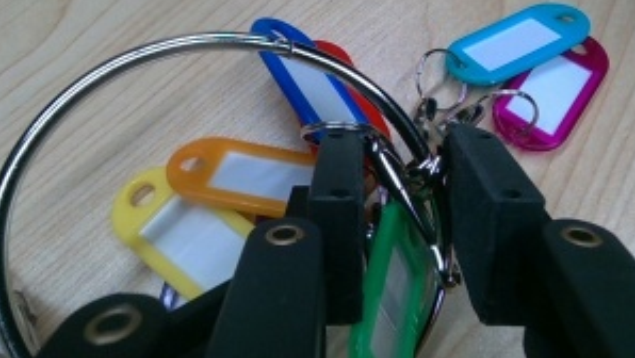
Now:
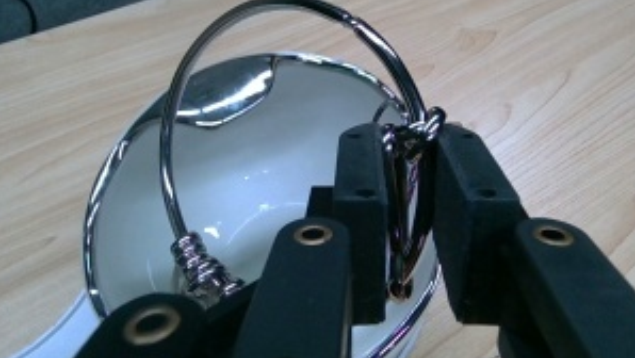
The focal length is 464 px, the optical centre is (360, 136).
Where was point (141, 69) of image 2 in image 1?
out of view
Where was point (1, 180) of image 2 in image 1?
out of view
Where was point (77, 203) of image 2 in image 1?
out of view
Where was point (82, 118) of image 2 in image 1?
out of view
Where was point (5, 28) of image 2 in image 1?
out of view
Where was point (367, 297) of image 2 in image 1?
on the gripper
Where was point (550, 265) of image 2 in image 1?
on the gripper
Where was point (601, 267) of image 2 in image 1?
on the gripper
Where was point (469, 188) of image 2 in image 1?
on the gripper
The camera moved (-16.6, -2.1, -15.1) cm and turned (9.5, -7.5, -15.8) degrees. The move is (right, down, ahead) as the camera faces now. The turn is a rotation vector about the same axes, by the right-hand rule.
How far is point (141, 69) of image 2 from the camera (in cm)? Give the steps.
In image 1: out of view, so can't triangulate
Depth ~ 32.4 cm
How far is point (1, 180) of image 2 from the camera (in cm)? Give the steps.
In image 1: out of view, so can't triangulate
Depth ~ 26.6 cm
